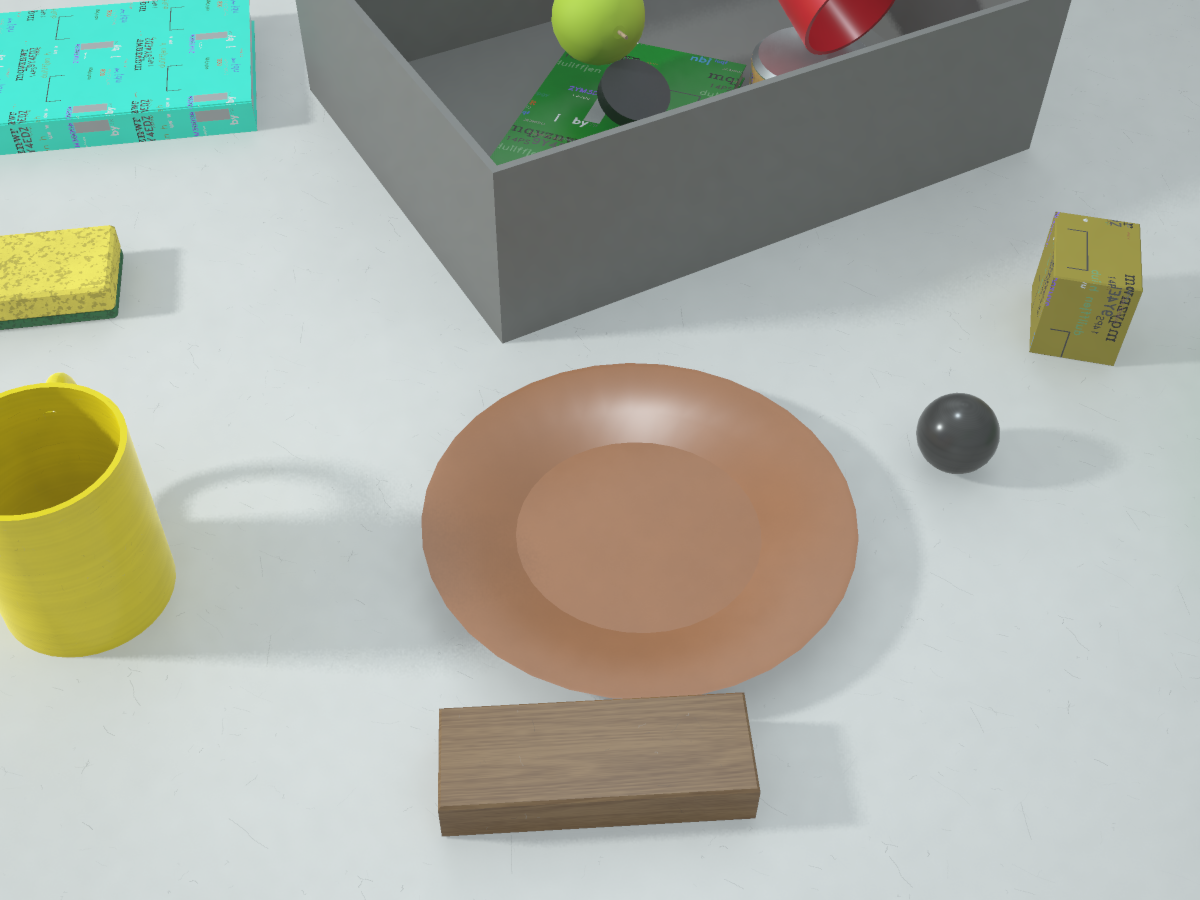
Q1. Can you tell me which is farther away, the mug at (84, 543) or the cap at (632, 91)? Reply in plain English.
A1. Of the two, the mug at (84, 543) and the cap at (632, 91), the farther is the cap.

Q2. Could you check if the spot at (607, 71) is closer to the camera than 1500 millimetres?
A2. yes

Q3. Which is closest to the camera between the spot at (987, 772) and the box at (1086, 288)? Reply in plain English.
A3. Checking the spot at (987, 772) against the box at (1086, 288), the one with less depth is the spot at (987, 772).

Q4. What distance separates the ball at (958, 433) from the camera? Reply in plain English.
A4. Seen from the camera, the ball at (958, 433) lies at a depth of 708 millimetres.

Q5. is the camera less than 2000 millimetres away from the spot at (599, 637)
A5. yes

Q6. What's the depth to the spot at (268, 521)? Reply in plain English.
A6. Measured from the camera, the spot at (268, 521) is 711 millimetres away.

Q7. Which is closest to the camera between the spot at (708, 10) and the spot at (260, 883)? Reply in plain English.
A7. Looking at the spot at (708, 10) and the spot at (260, 883), the camera sits closer to the spot at (260, 883).

